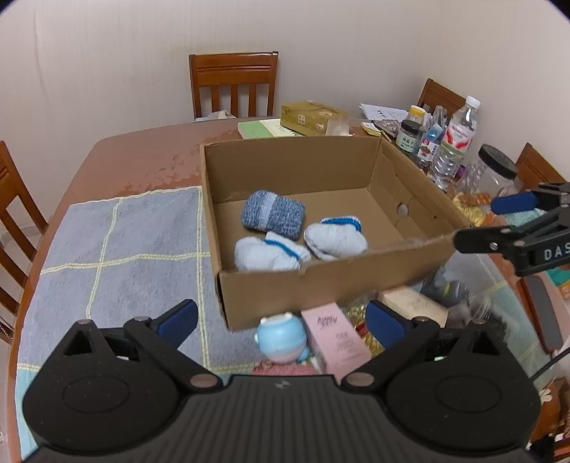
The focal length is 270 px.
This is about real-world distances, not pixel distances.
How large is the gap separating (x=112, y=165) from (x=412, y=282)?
23.43 inches

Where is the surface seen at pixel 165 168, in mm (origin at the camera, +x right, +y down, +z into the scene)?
(-228, -138, 470)

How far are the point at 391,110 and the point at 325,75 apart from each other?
1.256 ft

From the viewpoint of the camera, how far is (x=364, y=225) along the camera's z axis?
39.8cm

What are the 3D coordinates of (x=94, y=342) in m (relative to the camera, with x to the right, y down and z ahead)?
(-0.063, 0.035, 0.068)

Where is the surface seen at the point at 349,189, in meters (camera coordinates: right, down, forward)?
(0.119, -0.089, 0.456)

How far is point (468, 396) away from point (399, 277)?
0.242m

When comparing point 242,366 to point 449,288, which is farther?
point 449,288

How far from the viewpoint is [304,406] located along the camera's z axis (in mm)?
51

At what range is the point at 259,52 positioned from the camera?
94.0cm

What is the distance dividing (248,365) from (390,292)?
175 mm

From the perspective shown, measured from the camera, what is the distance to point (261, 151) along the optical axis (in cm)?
35.5

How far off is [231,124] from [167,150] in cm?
18.7

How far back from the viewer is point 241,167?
0.364m

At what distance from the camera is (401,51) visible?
41.14 inches

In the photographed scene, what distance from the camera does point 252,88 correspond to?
104.4 centimetres

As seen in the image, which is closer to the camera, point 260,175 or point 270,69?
point 260,175

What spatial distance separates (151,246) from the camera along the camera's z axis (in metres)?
0.328

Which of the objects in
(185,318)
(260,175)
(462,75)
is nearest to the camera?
(185,318)

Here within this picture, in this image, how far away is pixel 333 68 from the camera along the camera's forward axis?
108.8 cm

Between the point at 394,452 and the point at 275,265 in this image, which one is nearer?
the point at 394,452

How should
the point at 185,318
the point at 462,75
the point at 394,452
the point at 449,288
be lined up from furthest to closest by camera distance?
the point at 462,75, the point at 449,288, the point at 185,318, the point at 394,452

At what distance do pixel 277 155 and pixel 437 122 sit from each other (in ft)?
1.361
